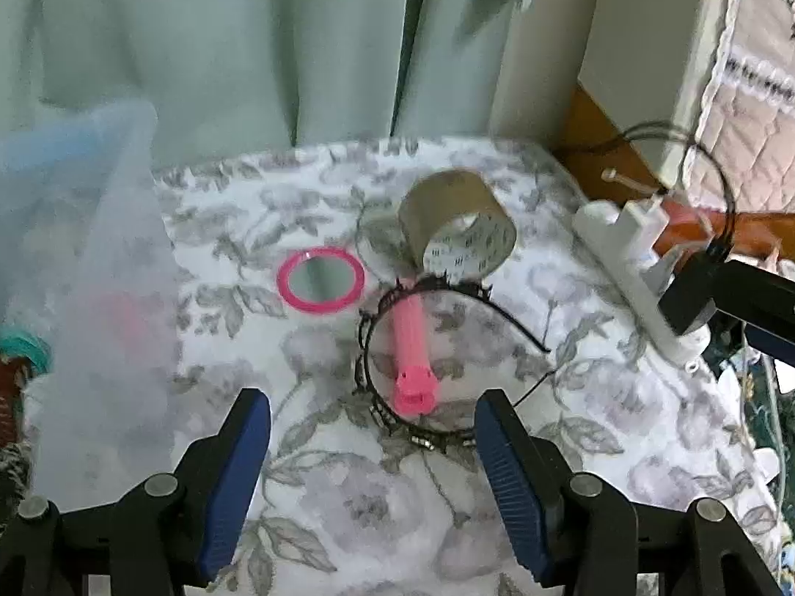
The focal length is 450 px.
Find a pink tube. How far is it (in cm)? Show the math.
Position in the image: (412, 358)
Endpoints: (413, 295), (416, 416)
Size in pixels = sqrt((416 - 413)**2 + (416 - 295)**2) = 121 px
Real size ~ 9.2 cm
Depth = focal length * real size / size in pixels = 450 * 9.2 / 121 = 34.2 cm
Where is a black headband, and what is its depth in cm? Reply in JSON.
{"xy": [367, 371], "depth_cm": 32.1}
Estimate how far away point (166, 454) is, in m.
0.268
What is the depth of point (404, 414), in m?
0.308
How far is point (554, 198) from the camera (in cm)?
47.0
